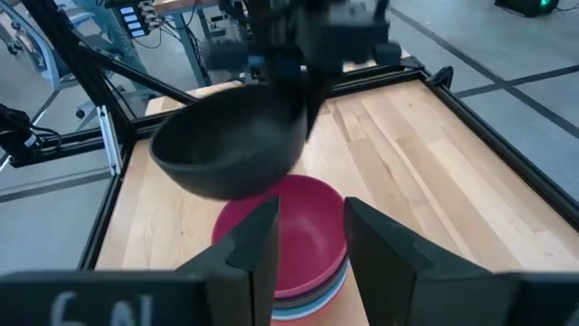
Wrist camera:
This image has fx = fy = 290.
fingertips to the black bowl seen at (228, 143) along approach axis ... 22.3 cm
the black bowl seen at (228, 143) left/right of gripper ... left
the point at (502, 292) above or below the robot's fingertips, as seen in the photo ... below
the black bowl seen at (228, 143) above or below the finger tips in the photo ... above
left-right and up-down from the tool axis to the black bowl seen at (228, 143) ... left by 8.0 cm, down by 4.2 cm
